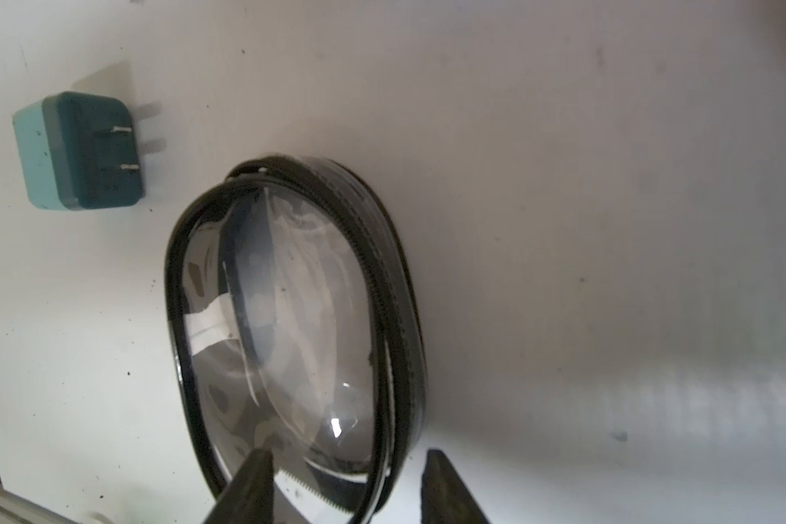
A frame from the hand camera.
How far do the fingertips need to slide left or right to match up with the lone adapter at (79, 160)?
0.099m to the left

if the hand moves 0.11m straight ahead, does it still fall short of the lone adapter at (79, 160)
no

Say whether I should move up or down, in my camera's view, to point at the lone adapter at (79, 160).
up

